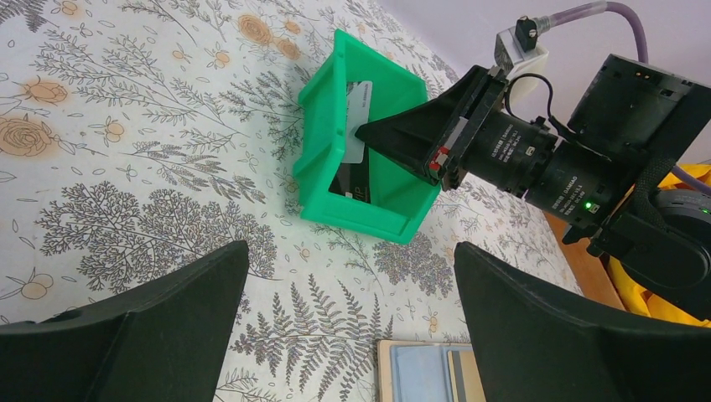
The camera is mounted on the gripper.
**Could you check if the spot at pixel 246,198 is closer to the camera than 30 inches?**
yep

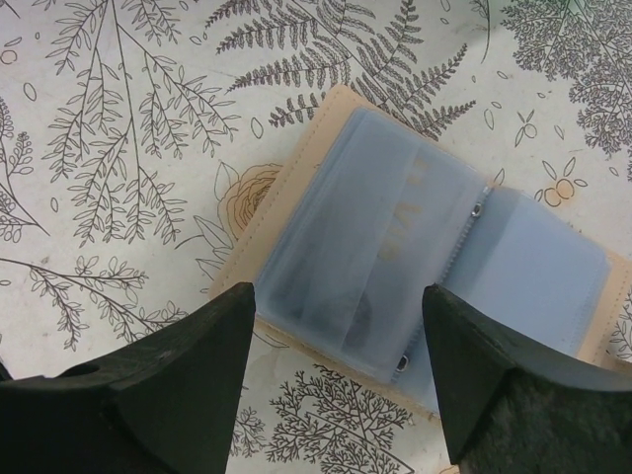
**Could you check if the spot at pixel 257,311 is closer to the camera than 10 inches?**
yep

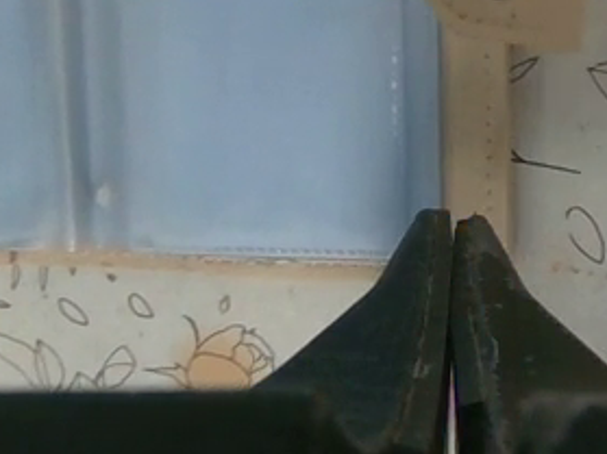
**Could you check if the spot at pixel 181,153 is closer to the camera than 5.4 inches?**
nope

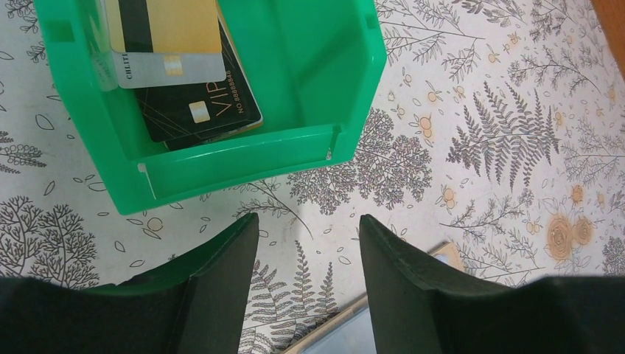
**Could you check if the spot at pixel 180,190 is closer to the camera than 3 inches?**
nope

